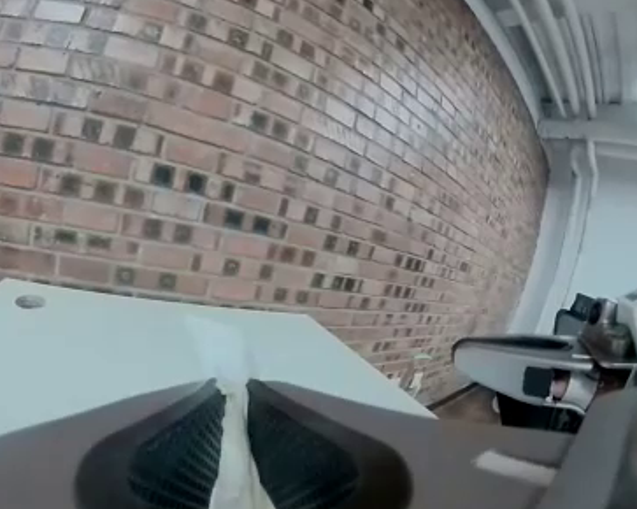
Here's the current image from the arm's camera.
Q1. Depth estimate for point (465, 325), please. Answer in cm. Round it.
A1. 175

Q2. quick q: point (300, 11) farther from cam than point (74, 164)?
A2. Yes.

Q3. How far back from the lens is point (14, 197) in cm? Round it.
A3. 28

